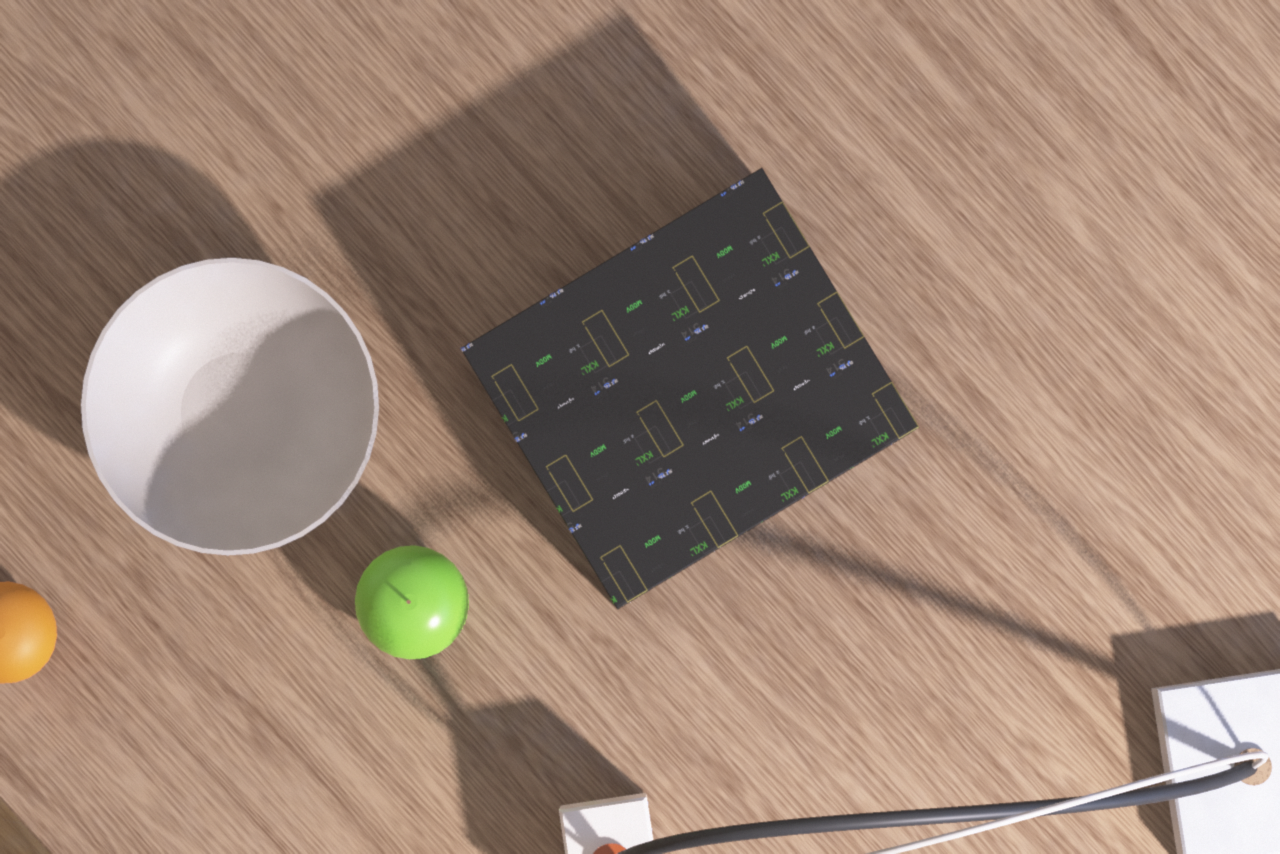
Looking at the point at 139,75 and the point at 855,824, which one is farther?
the point at 139,75

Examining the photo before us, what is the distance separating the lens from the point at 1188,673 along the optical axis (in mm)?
2797

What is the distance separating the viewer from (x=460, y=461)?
2.804 m

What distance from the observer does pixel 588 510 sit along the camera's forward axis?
271.2 centimetres

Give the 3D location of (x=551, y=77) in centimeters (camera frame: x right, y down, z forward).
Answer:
(-5.9, -23.4, 281.6)

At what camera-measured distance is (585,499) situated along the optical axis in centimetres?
271.3

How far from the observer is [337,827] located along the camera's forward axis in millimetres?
2793

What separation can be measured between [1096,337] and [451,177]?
0.443 meters

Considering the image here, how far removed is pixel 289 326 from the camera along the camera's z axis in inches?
109.89

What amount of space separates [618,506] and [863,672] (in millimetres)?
215

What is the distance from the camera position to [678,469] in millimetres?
2713

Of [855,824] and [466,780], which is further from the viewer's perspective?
[466,780]

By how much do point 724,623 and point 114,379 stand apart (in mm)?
434

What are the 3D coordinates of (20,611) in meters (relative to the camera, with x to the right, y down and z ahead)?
(-0.403, 0.120, 2.743)

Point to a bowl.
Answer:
(230, 406)

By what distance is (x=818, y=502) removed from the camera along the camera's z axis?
280.3 cm

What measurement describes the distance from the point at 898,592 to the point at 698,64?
14.83 inches
